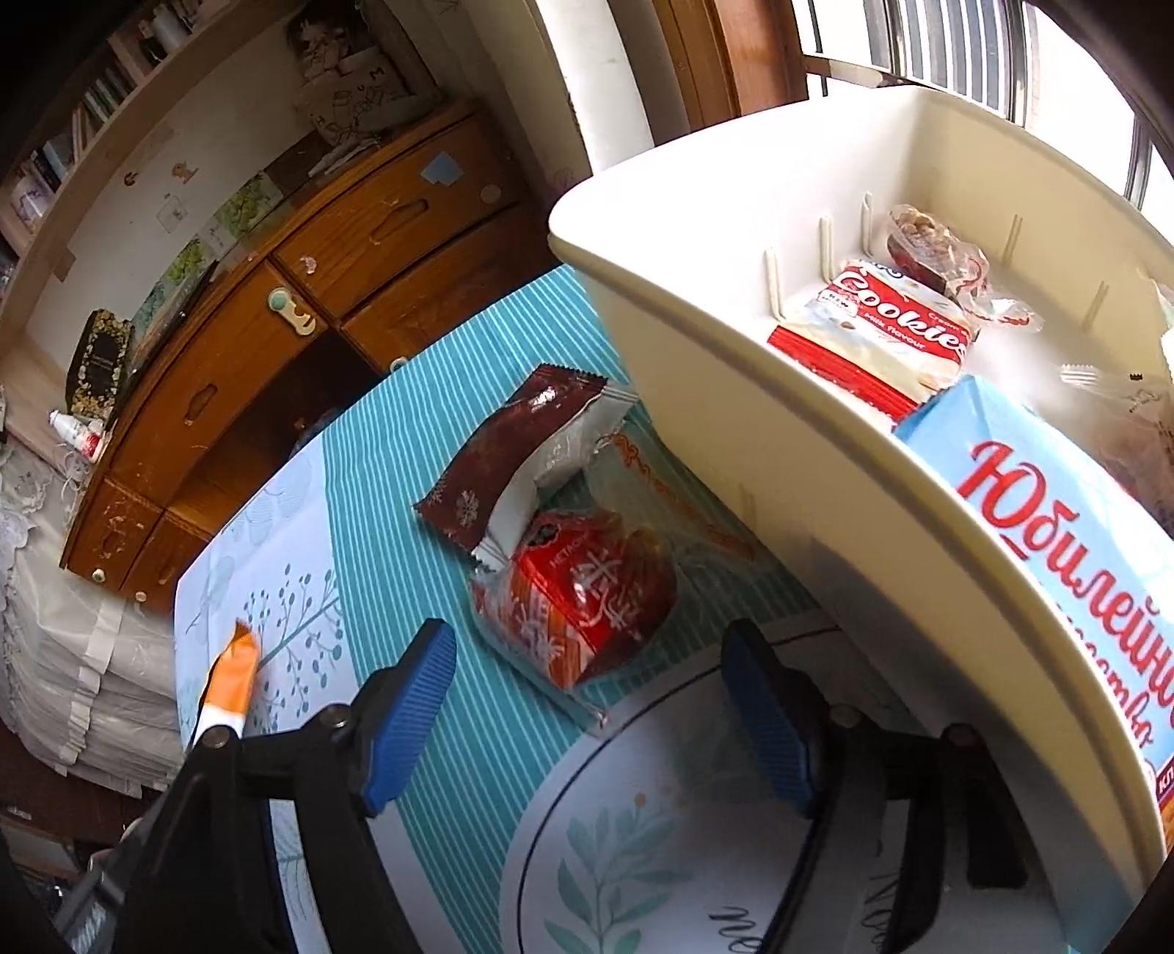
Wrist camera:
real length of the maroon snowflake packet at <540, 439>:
8.3 cm
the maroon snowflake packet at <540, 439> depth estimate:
15.8 cm
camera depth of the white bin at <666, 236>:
11.3 cm
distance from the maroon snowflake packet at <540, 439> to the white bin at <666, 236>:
8.1 cm
